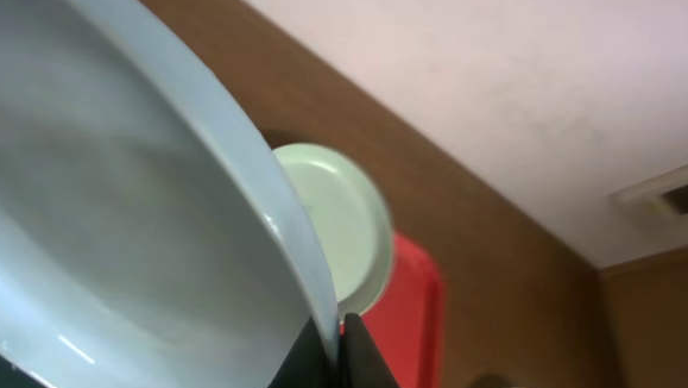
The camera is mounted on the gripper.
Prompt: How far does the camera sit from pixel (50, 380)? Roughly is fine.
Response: 15 cm.

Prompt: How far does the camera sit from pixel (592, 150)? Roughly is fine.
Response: 63 cm.

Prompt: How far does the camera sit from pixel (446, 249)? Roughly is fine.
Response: 57 cm.

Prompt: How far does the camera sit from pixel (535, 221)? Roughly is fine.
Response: 78 cm.

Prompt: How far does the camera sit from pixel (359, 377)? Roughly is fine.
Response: 6 cm.

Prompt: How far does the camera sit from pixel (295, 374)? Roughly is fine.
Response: 6 cm.

